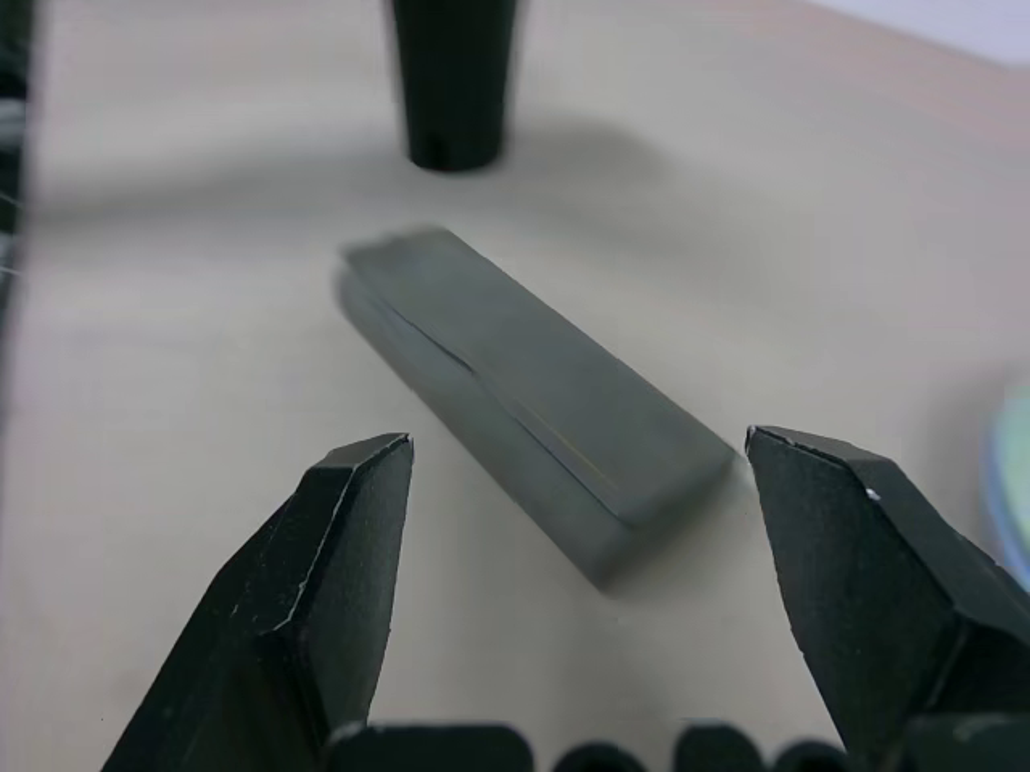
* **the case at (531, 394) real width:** 5.2cm
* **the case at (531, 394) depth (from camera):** 18.0cm
